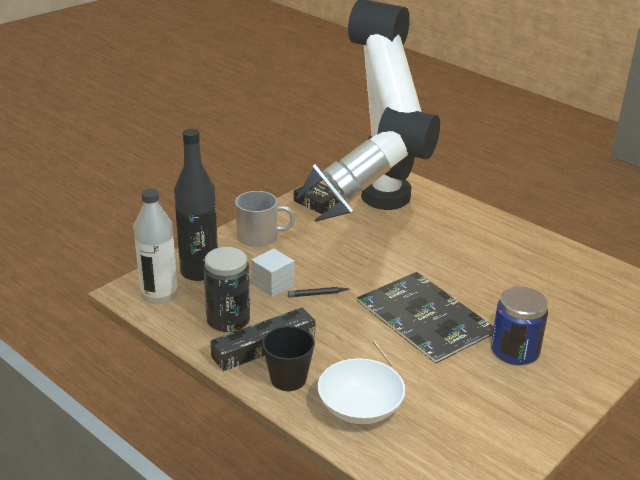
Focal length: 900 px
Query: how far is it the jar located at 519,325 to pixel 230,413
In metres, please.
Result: about 1.0 metres
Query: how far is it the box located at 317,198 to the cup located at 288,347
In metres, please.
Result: about 0.5 metres
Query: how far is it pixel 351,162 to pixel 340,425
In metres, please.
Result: about 0.5 metres
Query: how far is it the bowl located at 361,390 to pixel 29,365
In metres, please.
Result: about 0.6 metres
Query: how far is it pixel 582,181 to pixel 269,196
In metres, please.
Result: about 1.9 metres
